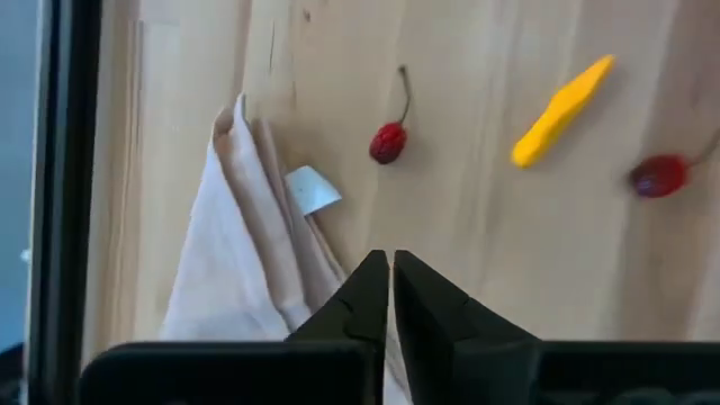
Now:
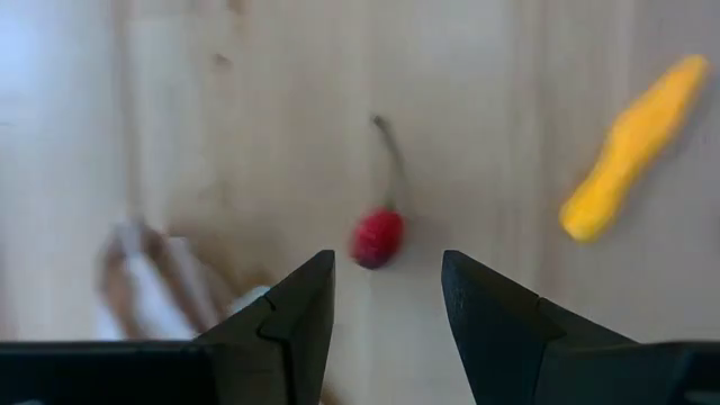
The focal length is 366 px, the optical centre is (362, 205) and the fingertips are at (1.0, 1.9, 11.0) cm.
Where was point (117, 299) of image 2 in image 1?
[220, 151]
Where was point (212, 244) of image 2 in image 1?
[279, 132]
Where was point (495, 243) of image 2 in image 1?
[465, 160]
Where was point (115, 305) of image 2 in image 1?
[219, 154]
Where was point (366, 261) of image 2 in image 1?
[379, 159]
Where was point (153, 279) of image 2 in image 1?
[246, 139]
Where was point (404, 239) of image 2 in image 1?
[406, 147]
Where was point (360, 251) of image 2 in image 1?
[376, 151]
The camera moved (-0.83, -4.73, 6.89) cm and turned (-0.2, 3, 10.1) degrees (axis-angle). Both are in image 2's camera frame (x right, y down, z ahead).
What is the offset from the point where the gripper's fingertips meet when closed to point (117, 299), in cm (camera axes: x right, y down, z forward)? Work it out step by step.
In image 1: (220, 151)
Lens distortion: small
With the camera's turn undone = (220, 151) rotated by (0.2, -3, -10.1) degrees = (190, 177)
Shift in y = 177 - 299 = -122 px
Pixels from centre = 177 - 205 = -28 px
Depth = (focal length * move down - pixels from centre * move ahead) / shift = (366 * (-4.73) - (-28) * 6.89) / (-122) = (-1731.18 - (-192.92)) / (-122) = -1538.26 / (-122) = 12.6 cm
Right of the camera ~ -8.6 cm
Down from the camera ~ 3.3 cm
From the fingertips = (right, down, depth) - fingertips = (-8.6, 3.3, 12.6) - (1.0, 1.9, 11.0) = (-9.6, 1.4, 1.6) cm
Is that point where the fingertips would close? no
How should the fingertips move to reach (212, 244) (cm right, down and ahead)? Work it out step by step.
In image 1: (279, 132)
Lens distortion: small
With the camera's turn undone = (279, 132) rotated by (0.2, -3, -10.1) degrees = (247, 147)
Shift in y = 147 - 244 = -97 px
Pixels from centre = 147 - 205 = -58 px
Depth = (focal length * move down - pixels from centre * move ahead) / shift = (366 * (-4.73) - (-58) * 6.89) / (-97) = (-1731.18 - (-399.62)) / (-97) = -1331.56 / (-97) = 13.7 cm
Right of the camera = (x - centre x) * depth / focal length = (212 - 362) * 13.7 / 366 = -5.6 cm
Down from the camera = (y - centre y) * depth / focal length = (244 - 205) * 13.7 / 366 = 1.5 cm
From the fingertips = (right, down, depth) - fingertips = (-5.6, 1.5, 13.7) - (1.0, 1.9, 11.0) = (-6.6, -0.4, 2.7) cm
Is that point where the fingertips would close? no
